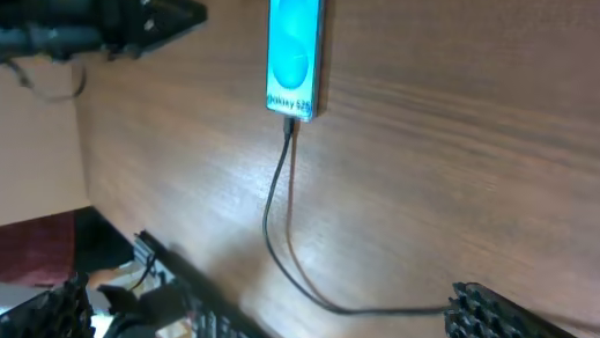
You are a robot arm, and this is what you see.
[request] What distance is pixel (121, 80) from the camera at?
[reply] 67.7 cm
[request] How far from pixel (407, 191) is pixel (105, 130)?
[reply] 70.0 cm
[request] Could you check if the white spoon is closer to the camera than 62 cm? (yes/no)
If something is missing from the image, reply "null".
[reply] null
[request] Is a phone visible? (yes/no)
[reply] yes
